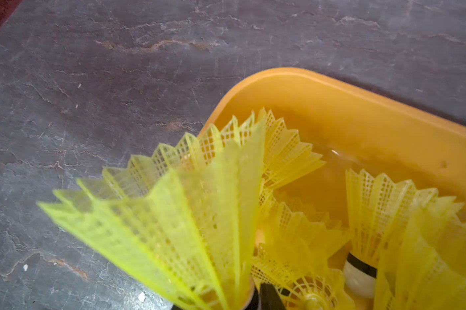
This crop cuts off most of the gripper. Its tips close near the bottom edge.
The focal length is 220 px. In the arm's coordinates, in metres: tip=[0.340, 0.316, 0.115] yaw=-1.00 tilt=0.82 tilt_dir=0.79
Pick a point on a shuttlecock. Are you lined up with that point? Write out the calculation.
Shuttlecock: pixel (382, 202)
Spot straight below the gripper: (256, 277)
Gap right in the image ≈ 0.085 m
Gap up in the image ≈ 0.046 m
Image right, in the arm's axes = (cos(yaw), sin(yaw)) = (cos(-1.00), sin(-1.00)) = (0.540, -0.841)
Image up, in the arm's axes = (-sin(yaw), cos(yaw)) = (0.841, 0.540)
Move = gap right × image right + gap up × image up = 0.085 × (0.540, -0.841) + 0.046 × (0.841, 0.540) = (0.085, -0.047) m
Goal = tip + move = (0.340, 0.316) + (0.085, -0.047) = (0.425, 0.269) m
Distance to move = √(0.085² + (-0.047)²) = 0.097 m
Lined up (within 0.02 m)? 0.097 ≥ 0.02, so no
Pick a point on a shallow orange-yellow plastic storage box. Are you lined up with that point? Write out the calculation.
Shallow orange-yellow plastic storage box: pixel (367, 131)
Spot straight below the gripper: (256, 277)
Gap right in the image ≈ 0.089 m
Gap up in the image ≈ 0.095 m
Image right, in the arm's axes = (cos(yaw), sin(yaw)) = (cos(-1.00), sin(-1.00)) = (0.540, -0.841)
Image up, in the arm's axes = (-sin(yaw), cos(yaw)) = (0.841, 0.540)
Move = gap right × image right + gap up × image up = 0.089 × (0.540, -0.841) + 0.095 × (0.841, 0.540) = (0.128, -0.024) m
Goal = tip + move = (0.340, 0.316) + (0.128, -0.024) = (0.468, 0.292) m
Distance to move = √(0.128² + (-0.024)²) = 0.130 m
Lined up (within 0.02 m)? 0.130 ≥ 0.02, so no
